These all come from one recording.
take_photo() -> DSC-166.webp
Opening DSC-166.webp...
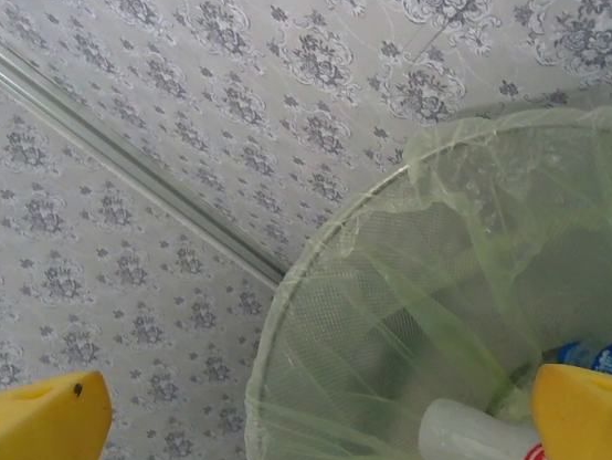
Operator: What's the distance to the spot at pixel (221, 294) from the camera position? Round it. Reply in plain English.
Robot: I'd say 70 centimetres.
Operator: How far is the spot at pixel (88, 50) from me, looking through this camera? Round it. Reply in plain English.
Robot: 45 centimetres from the camera.
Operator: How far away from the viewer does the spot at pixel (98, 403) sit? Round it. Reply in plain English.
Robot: Around 9 centimetres.
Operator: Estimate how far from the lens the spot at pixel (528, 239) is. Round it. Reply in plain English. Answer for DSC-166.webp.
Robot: It's about 30 centimetres away.
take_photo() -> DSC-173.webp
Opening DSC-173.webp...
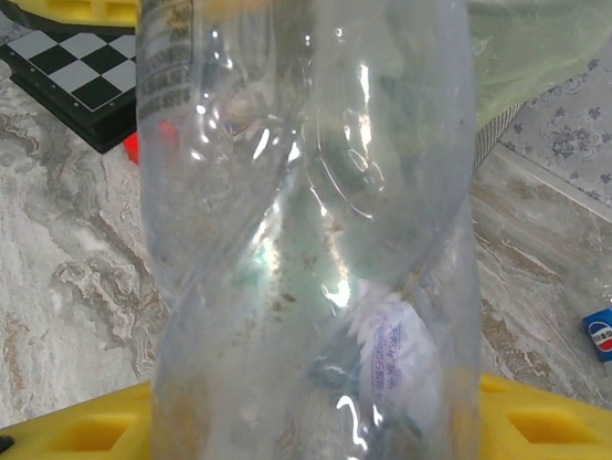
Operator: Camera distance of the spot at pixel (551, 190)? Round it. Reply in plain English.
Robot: About 50 centimetres from the camera.
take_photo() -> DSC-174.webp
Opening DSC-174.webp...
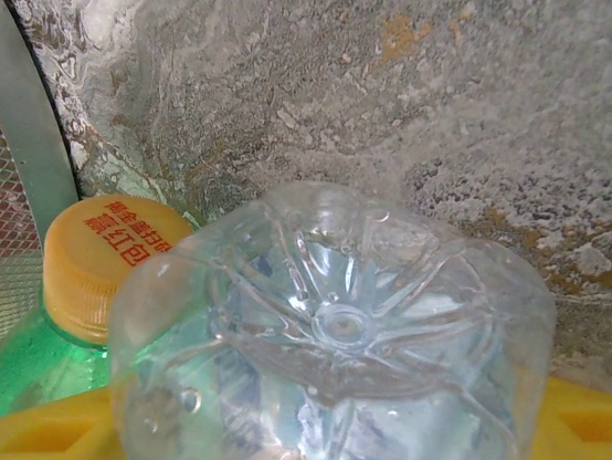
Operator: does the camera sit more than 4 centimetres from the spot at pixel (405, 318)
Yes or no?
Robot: yes
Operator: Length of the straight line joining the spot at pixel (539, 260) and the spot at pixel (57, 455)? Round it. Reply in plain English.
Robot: It's about 8 centimetres.
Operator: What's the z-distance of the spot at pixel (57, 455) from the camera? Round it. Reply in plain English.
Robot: I'd say 6 centimetres.
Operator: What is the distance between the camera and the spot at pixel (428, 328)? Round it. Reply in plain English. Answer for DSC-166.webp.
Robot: 38 centimetres from the camera.
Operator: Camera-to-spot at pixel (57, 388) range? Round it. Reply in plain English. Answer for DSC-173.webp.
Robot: About 36 centimetres from the camera.
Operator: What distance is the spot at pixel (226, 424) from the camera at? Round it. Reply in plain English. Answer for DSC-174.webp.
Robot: It's about 6 centimetres away.
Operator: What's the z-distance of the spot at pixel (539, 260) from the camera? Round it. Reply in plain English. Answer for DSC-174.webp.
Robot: Depth: 7 centimetres.
